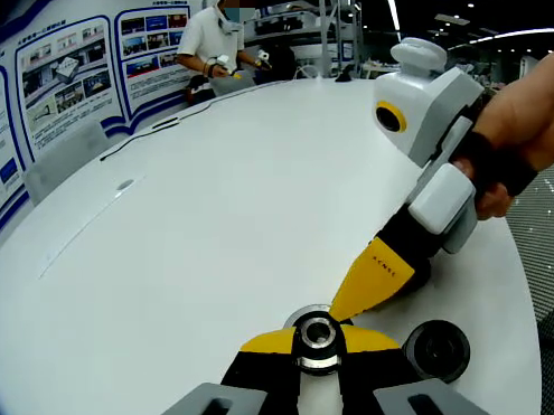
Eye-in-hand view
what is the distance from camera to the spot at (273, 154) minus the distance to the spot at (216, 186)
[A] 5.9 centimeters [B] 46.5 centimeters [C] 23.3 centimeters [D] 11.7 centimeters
A
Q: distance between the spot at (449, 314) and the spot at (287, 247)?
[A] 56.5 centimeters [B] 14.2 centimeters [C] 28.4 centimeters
B
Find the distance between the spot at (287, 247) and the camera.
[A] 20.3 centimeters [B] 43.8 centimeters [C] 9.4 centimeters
A
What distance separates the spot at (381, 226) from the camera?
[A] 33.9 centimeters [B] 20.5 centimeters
B
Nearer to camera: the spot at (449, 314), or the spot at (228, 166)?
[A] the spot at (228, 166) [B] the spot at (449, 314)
B
